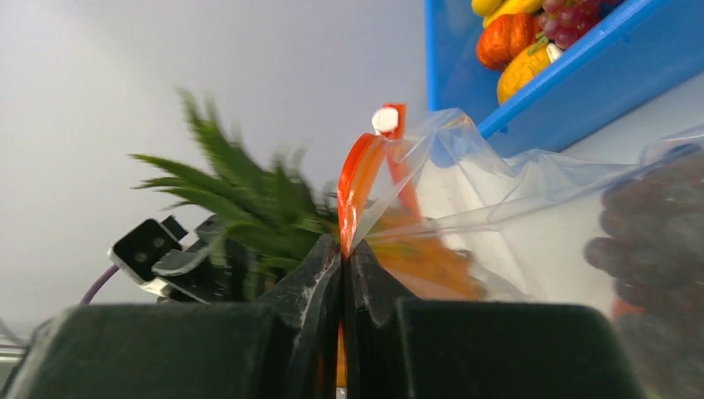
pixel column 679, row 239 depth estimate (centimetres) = 23.0
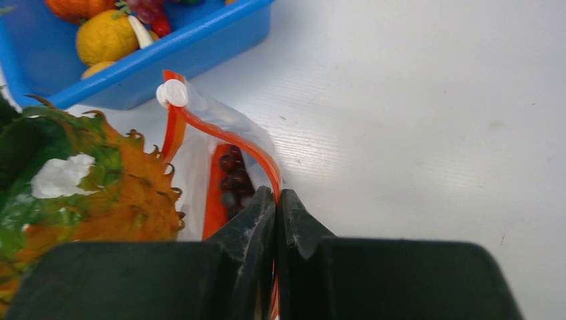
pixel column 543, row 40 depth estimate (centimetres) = 36.5
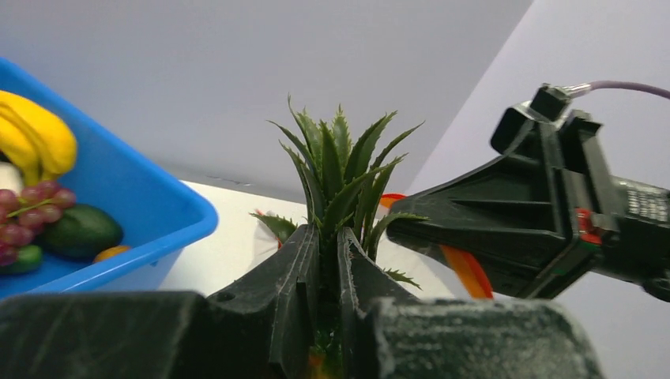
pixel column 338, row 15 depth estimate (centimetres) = 64.6
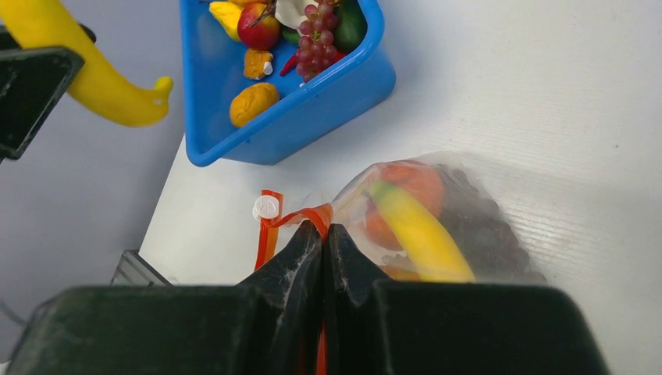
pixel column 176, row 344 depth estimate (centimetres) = 3.0
